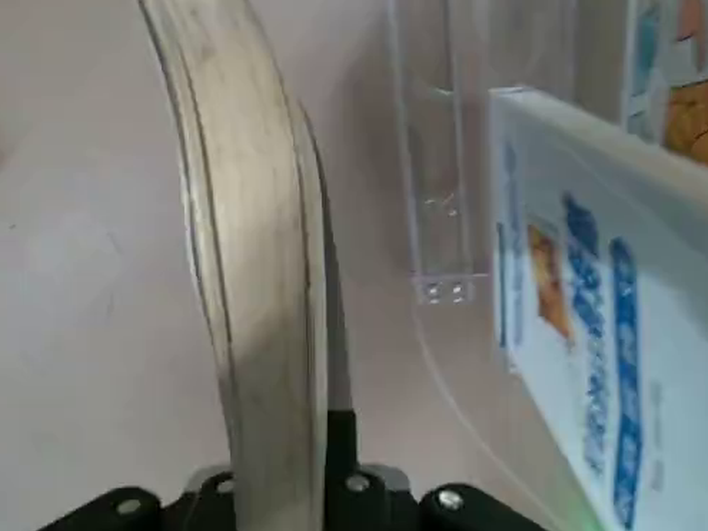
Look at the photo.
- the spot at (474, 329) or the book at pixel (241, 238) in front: The book at pixel (241, 238)
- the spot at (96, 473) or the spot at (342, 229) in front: The spot at (342, 229)
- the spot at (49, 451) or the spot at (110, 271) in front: The spot at (110, 271)
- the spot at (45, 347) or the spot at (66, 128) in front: The spot at (66, 128)
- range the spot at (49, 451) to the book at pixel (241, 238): 68.5 cm
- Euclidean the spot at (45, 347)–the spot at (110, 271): 13.6 cm
